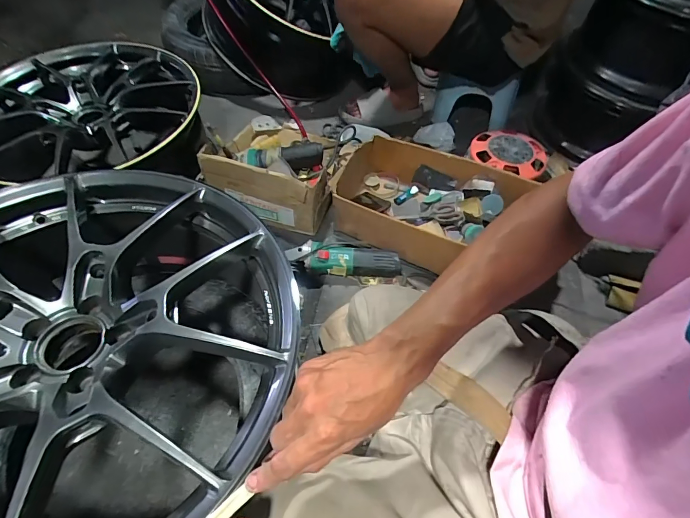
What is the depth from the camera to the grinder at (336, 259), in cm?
88.6
